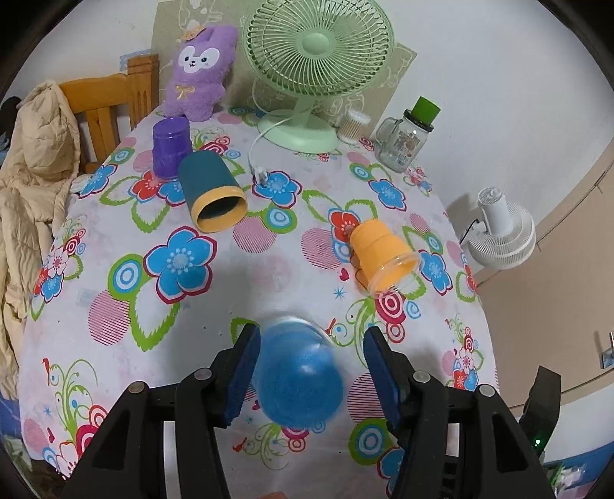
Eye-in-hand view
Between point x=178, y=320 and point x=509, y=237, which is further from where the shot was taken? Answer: Farther: point x=509, y=237
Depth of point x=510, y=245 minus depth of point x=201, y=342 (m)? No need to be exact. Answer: 0.35m farther.
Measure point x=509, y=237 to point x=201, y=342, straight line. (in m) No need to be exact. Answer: 0.86m or so.
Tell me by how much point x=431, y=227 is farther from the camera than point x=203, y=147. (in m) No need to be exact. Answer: About 0.08m further away.
